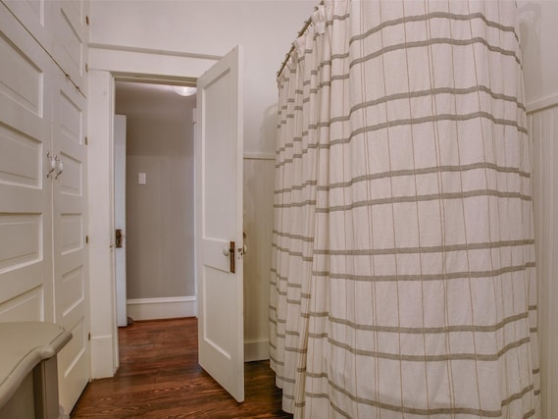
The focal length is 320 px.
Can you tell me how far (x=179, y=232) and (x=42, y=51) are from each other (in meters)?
2.24

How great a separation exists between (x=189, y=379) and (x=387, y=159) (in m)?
1.85

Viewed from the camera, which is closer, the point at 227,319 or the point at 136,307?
the point at 227,319

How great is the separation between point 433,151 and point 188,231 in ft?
9.65

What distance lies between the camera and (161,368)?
85.9 inches

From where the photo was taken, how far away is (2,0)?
110 centimetres

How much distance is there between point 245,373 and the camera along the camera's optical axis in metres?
2.10

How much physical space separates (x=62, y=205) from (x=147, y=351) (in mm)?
1417

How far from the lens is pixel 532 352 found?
3.42 ft

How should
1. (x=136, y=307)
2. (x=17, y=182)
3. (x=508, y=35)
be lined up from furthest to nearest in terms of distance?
(x=136, y=307) > (x=17, y=182) > (x=508, y=35)

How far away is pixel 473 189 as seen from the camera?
0.91 m

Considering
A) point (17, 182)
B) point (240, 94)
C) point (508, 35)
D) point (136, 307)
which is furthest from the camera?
point (136, 307)

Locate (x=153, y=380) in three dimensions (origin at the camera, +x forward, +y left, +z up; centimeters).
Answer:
(202, 79, -107)

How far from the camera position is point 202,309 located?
2118mm

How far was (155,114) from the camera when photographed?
3.39 m

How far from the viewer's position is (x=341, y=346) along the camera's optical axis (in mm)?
1126

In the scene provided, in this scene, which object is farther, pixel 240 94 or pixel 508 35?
pixel 240 94

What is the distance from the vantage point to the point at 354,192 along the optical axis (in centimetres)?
108

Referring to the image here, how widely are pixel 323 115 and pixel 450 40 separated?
49 centimetres

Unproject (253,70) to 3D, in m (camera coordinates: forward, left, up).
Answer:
(2.31, 0.18, 1.01)

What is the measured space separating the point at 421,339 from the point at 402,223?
35 cm

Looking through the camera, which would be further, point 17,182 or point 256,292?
point 256,292

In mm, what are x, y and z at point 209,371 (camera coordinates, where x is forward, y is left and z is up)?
(2034, 442, -1034)
